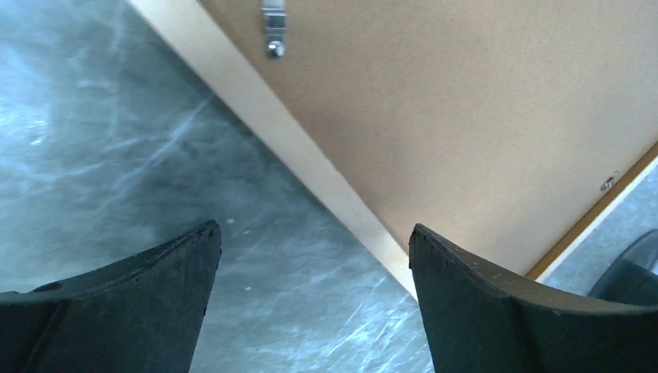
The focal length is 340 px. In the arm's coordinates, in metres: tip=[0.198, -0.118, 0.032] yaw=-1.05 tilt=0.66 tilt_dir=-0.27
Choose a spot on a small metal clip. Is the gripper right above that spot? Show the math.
Small metal clip: pixel (275, 15)
Where the gripper would land: (292, 205)
Offset right in the image ≈ -0.010 m
Offset up in the image ≈ 0.084 m
Image right, in the arm's axes = (cos(yaw), sin(yaw)) = (cos(-1.05), sin(-1.05)) = (0.498, -0.867)
Image up, in the arm's axes = (-sin(yaw), cos(yaw)) = (0.867, 0.498)
Move = offset right * image right + offset up * image up = -0.010 * (0.498, -0.867) + 0.084 * (0.867, 0.498) = (0.068, 0.051) m
Target = tip + move = (0.198, -0.118) + (0.068, 0.051) = (0.266, -0.067) m
Distance to move = sqrt(0.068^2 + 0.051^2) = 0.085 m
Lined up (within 0.02 m)? 0.085 >= 0.02, so no
